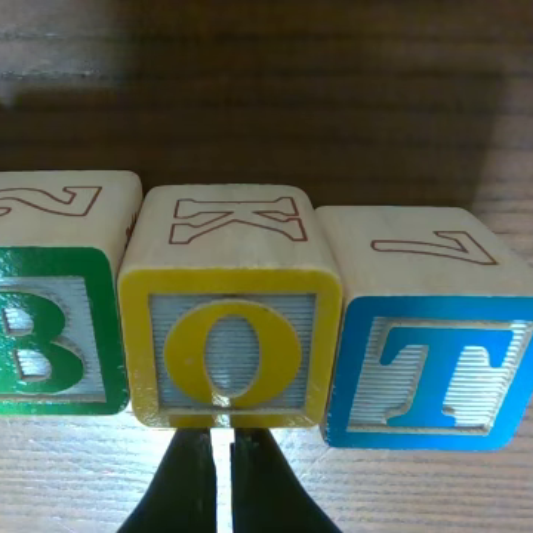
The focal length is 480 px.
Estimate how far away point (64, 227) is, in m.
0.07
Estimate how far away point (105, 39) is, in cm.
7.7
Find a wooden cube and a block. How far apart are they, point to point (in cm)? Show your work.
Wooden cube: at (6, 268), depth ≈ 6.3 cm
Block: at (230, 280), depth ≈ 6.2 cm
Difference in the image plane ≈ 2.9 cm
Depth difference = 6.3 − 6.2 = 0.1 cm
Distance = √(difference in the image plane² + depth difference²) = √(2.9² + 0.1²) = 2.9 cm
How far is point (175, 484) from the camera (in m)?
0.06
